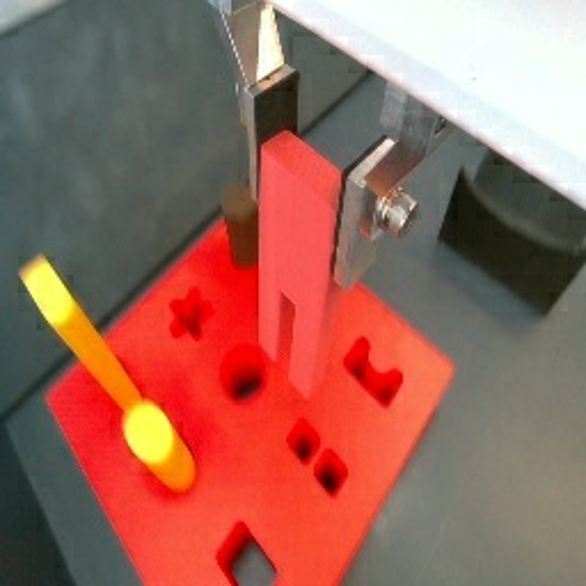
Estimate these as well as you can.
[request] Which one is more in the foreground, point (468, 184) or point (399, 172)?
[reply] point (399, 172)
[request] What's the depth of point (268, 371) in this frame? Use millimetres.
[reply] 284
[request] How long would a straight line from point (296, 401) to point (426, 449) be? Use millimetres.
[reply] 120
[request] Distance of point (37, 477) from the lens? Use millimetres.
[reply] 307
